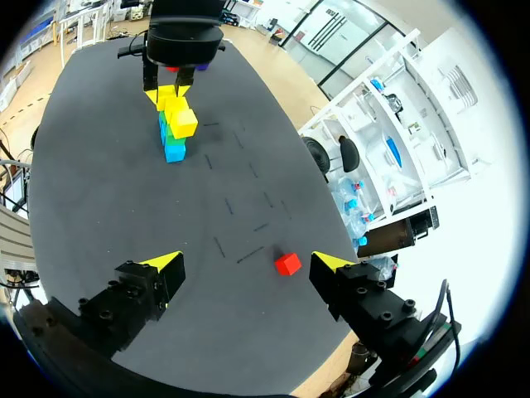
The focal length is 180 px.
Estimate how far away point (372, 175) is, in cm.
112.4
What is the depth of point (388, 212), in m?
1.098
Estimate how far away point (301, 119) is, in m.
1.899
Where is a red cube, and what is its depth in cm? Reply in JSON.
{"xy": [287, 264], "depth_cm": 27.7}
